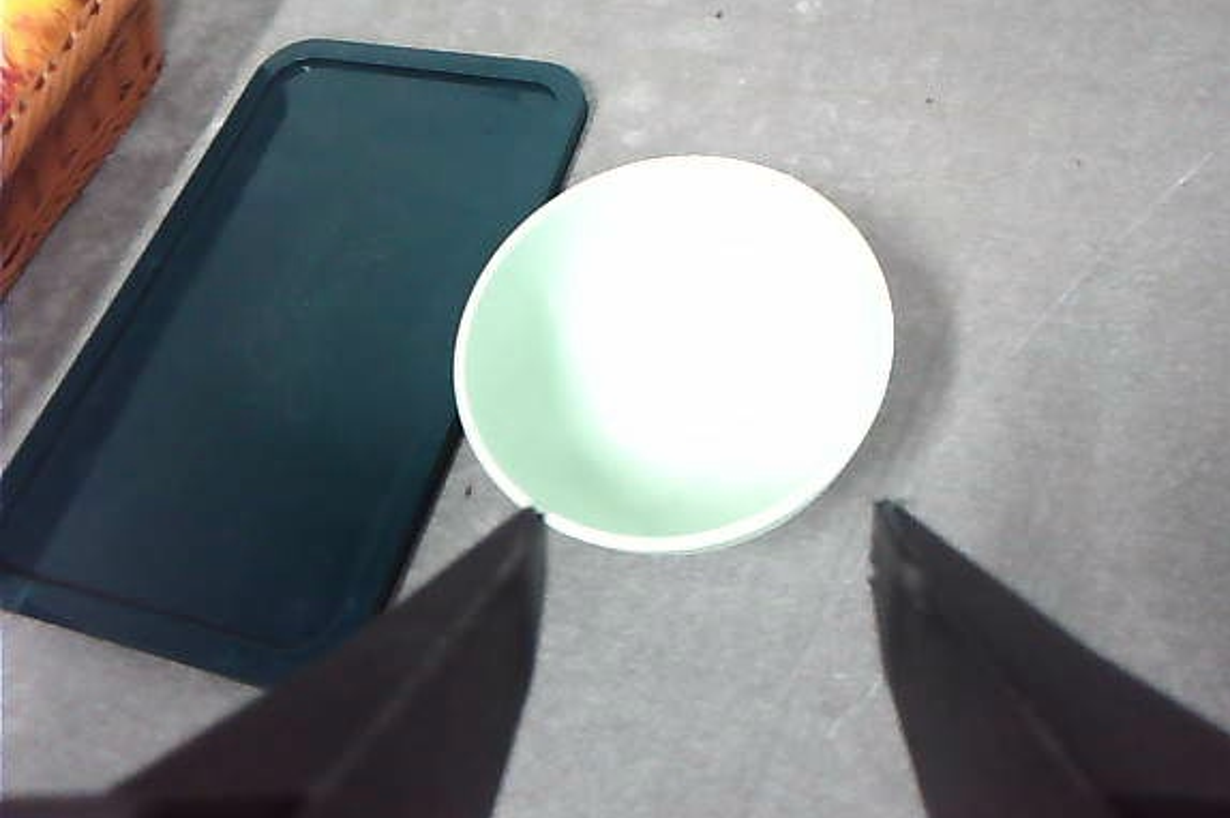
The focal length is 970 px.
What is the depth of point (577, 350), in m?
0.359
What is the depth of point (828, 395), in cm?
32.9
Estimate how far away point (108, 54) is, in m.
0.416
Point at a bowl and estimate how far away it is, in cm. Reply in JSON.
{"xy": [676, 350], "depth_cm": 35.8}
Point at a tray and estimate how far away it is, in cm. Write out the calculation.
Position in the image: (277, 350)
Opposite edges: (152, 652), (396, 48)
Span in the image = √((396 - 152)² + (652 - 48)²) = 651 px
Actual span ≈ 26.5 cm
Depth = focal length × actual span / span in the image = 970 × 26.5 / 651 = 39.5 cm
